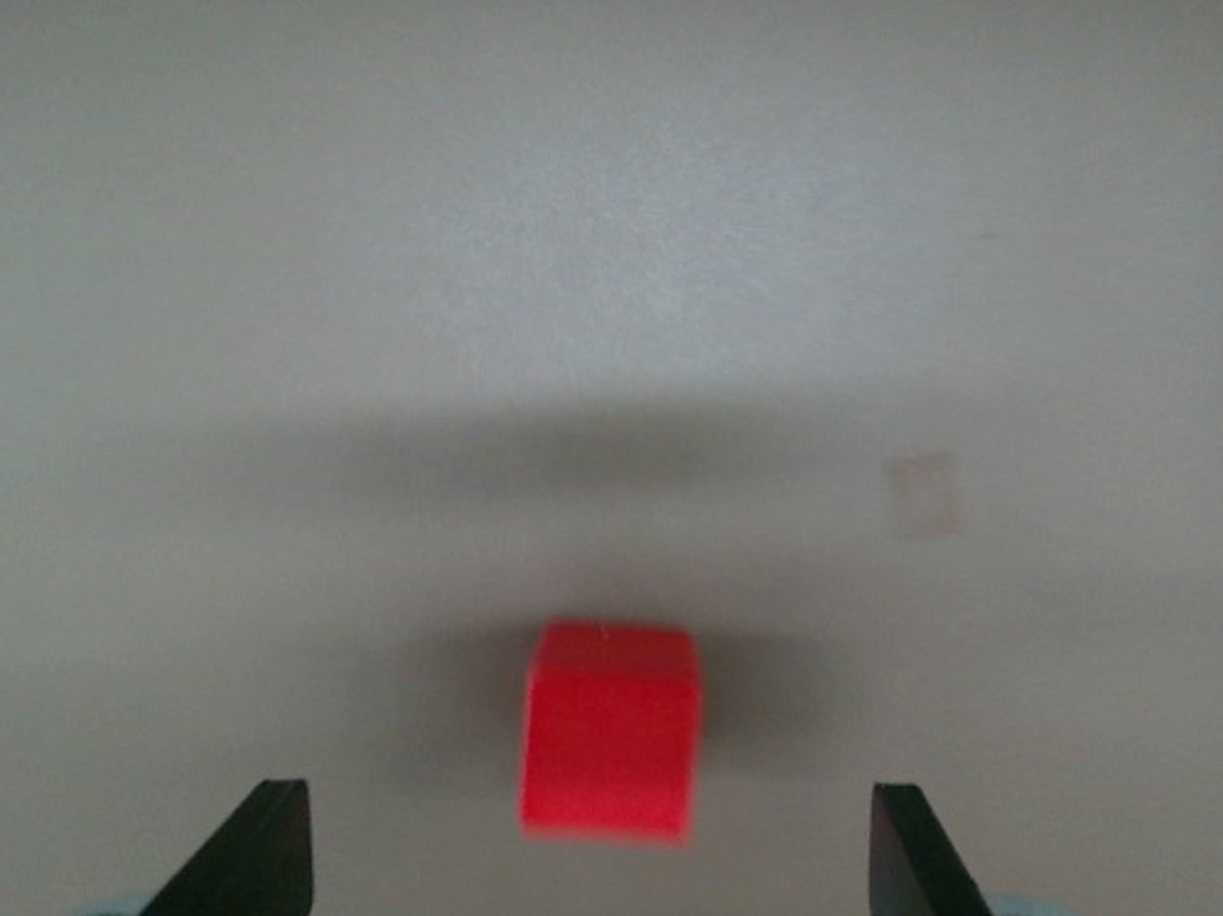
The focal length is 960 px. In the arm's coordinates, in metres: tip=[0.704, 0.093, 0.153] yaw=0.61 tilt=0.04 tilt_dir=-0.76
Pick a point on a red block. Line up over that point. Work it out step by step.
Red block: pixel (610, 686)
Spot straight below the gripper: (618, 570)
Error right in the image ≈ -0.002 m
Error up in the image ≈ -0.020 m
Image right, in the arm's axes = (cos(yaw), sin(yaw)) = (cos(0.61), sin(0.61)) = (0.820, 0.573)
Image up, in the arm's axes = (-sin(yaw), cos(yaw)) = (-0.573, 0.820)
Move = error right · image right + error up · image up = -0.002 · (0.820, 0.573) + (-0.020) · (-0.573, 0.820) = (0.010, -0.018) m
Goal = tip + move = (0.704, 0.093) + (0.010, -0.018) = (0.714, 0.075) m
Length of the move = √(0.010² + (-0.018)²) = 0.021 m
Lined up already (within 0.02 m)? 0.021 ≥ 0.02, so no
